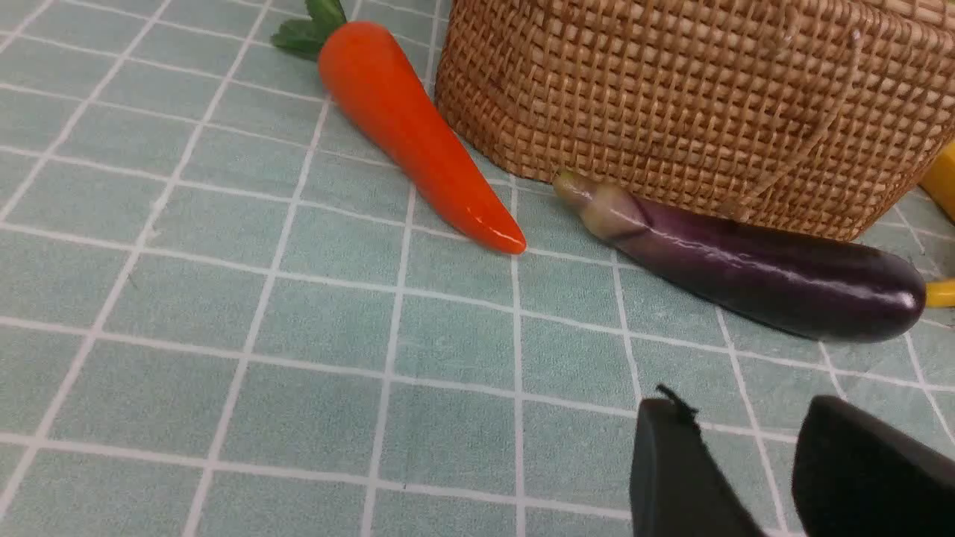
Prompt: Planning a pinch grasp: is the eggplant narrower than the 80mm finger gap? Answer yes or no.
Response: yes

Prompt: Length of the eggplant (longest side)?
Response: 153mm

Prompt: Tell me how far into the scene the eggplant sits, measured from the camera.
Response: 295mm

